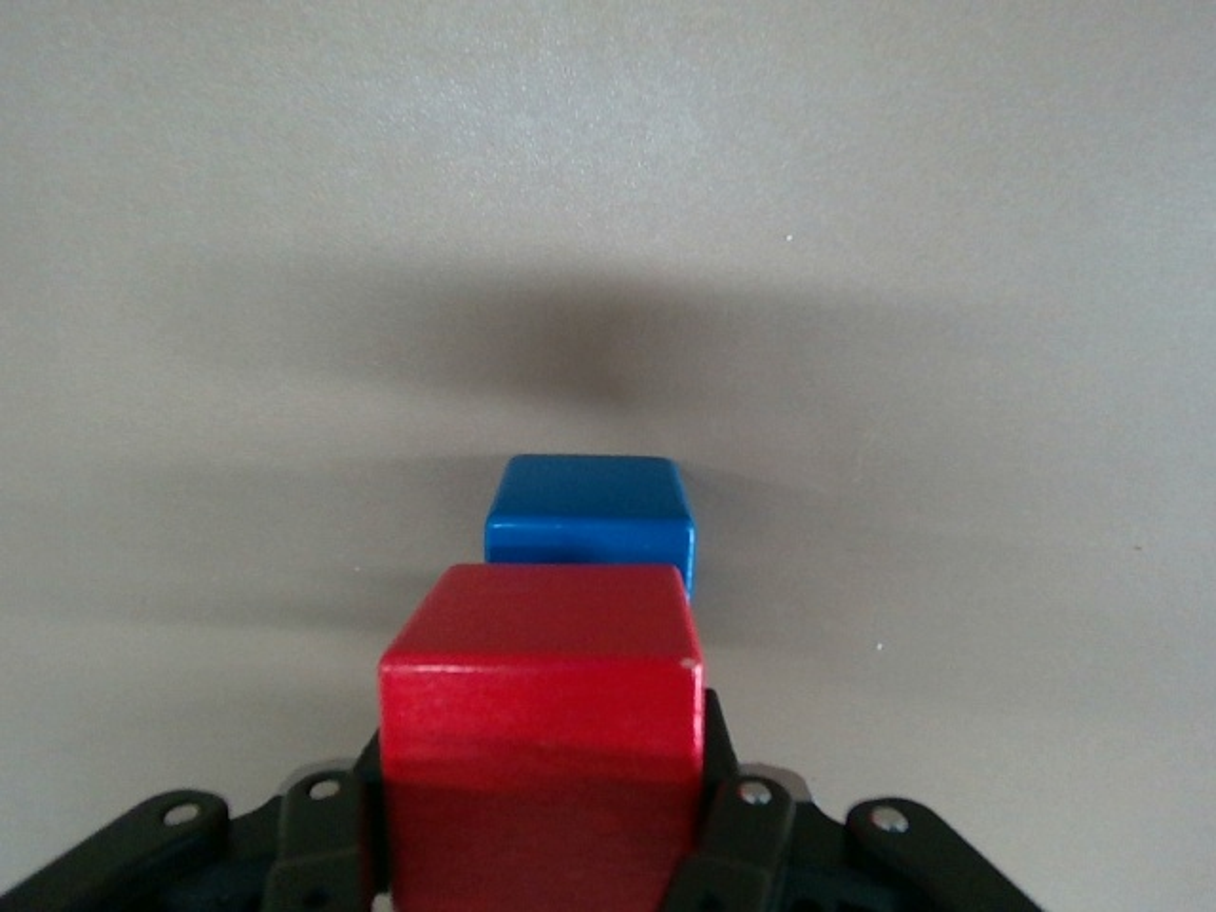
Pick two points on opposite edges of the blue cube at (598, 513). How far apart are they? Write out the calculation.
True size: about 5.0 cm
Edge pixels: (497, 496), (695, 531)
Apparent size = sqrt((695 - 497)^2 + (531 - 496)^2) = 201 px
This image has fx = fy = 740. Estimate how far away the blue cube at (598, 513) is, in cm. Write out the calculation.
Depth = focal length * true size / apparent size = 740 * 5.0 / 201 = 18.4 cm
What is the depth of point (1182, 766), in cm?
25.5
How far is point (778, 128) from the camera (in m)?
0.189
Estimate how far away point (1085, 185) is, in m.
0.195
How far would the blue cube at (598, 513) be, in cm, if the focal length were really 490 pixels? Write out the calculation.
Depth = focal length * true size / apparent size = 490 * 5.0 / 201 = 12.2 cm
